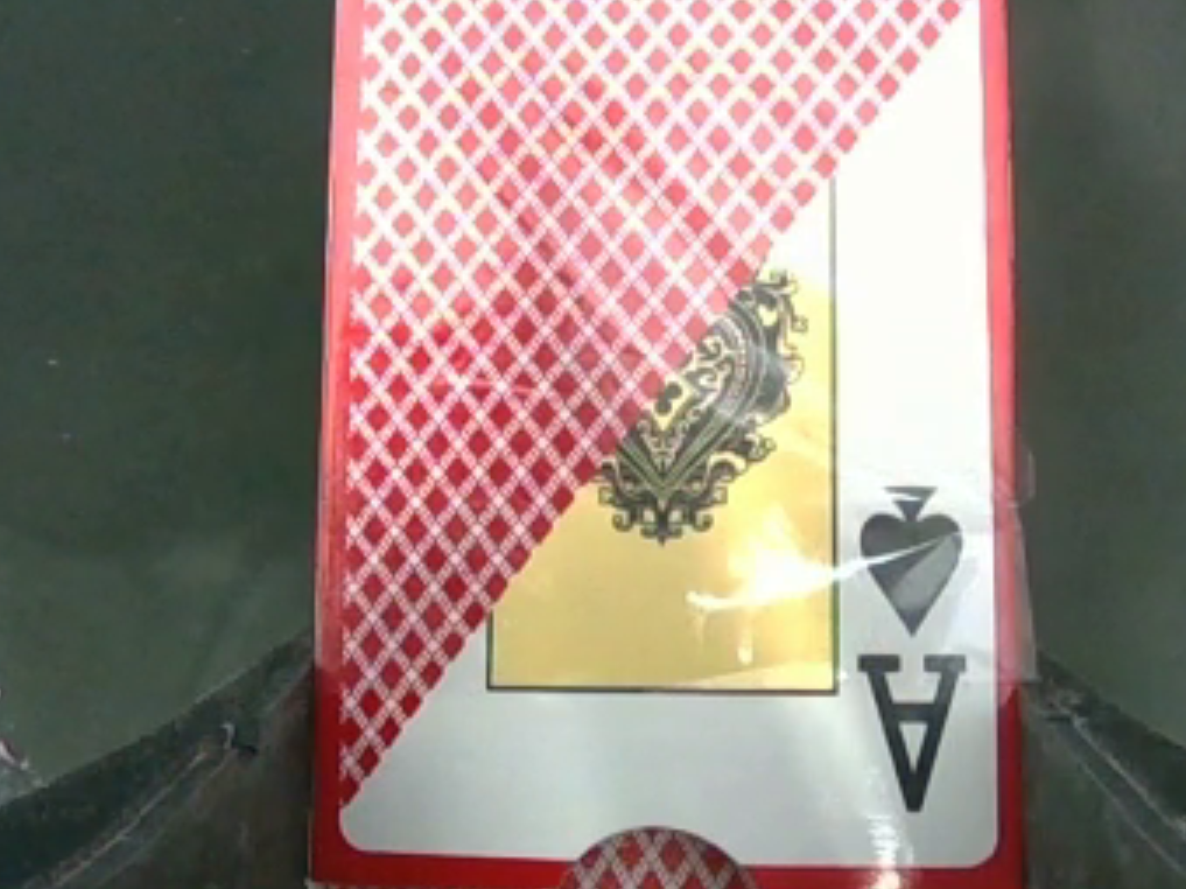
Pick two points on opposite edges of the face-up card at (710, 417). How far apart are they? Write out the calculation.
Actual span: about 6.3 cm
Edge pixels: (326, 411), (1008, 422)
Apparent span = sqrt((1008 - 326)^2 + (422 - 411)^2) = 682 px
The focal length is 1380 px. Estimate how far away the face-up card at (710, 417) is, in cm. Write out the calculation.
Depth = focal length * actual span / apparent span = 1380 * 6.3 / 682 = 12.7 cm
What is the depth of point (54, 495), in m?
0.21
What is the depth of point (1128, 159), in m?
0.16
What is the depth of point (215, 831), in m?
0.10
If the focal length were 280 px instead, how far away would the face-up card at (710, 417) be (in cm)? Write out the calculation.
Depth = focal length * actual span / apparent span = 280 * 6.3 / 682 = 2.6 cm
